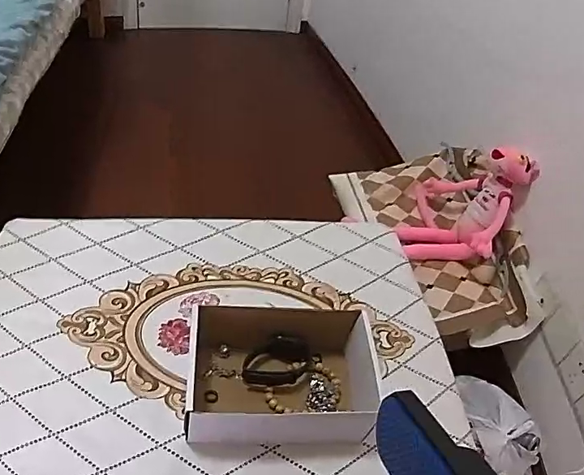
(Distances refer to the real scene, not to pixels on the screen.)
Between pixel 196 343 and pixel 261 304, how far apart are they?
0.491ft

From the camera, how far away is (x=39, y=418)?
419 mm

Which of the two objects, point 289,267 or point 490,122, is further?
point 490,122

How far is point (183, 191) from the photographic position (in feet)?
4.68

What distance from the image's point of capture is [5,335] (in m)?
0.48

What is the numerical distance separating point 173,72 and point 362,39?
80.3 centimetres

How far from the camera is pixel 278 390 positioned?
50.3 cm

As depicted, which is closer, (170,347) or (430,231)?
(170,347)

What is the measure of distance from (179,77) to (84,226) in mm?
1519

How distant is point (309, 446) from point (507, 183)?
76.2 centimetres

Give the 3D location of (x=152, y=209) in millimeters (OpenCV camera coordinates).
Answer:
(-386, -80, 1343)

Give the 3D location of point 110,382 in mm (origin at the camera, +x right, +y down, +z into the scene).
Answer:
(-181, 149, 470)

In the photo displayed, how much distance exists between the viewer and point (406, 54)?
4.907ft

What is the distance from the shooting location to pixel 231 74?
206.9 centimetres

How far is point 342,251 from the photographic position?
678 mm

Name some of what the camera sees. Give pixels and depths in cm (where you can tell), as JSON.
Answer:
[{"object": "pink plush", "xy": [475, 205], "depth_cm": 103.0}, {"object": "black band", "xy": [276, 356]}, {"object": "small ring", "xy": [209, 396]}, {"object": "open cardboard box", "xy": [281, 425], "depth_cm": 42.4}]

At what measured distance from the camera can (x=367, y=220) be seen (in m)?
1.09
